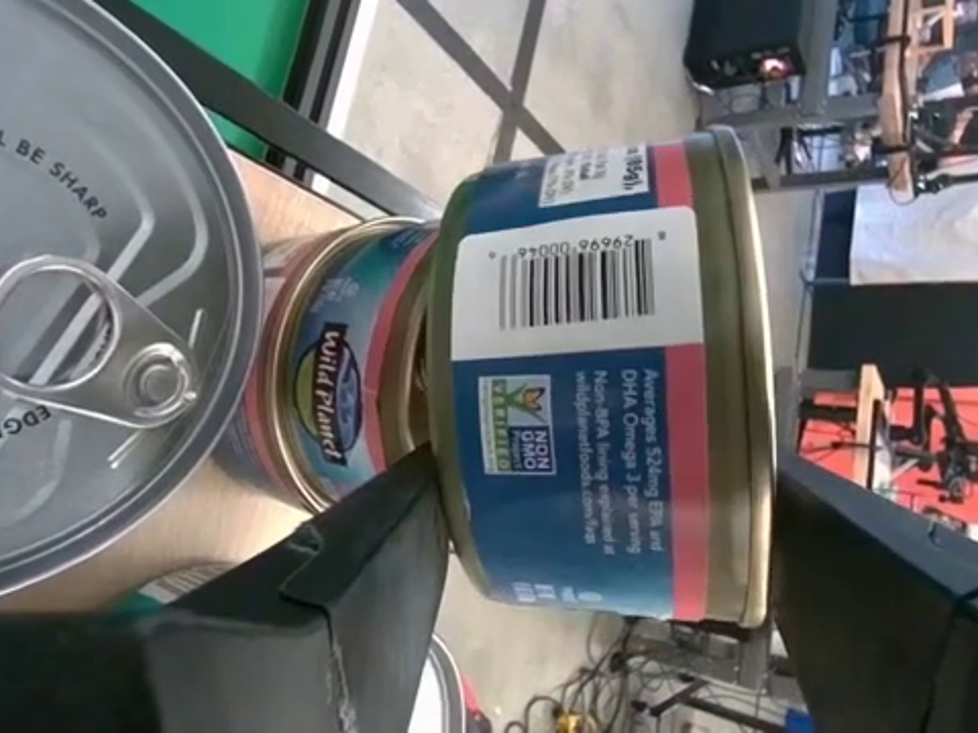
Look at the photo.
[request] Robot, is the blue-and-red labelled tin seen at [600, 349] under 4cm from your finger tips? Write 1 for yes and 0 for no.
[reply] 1
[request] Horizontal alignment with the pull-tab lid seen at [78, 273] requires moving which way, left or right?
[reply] Left.
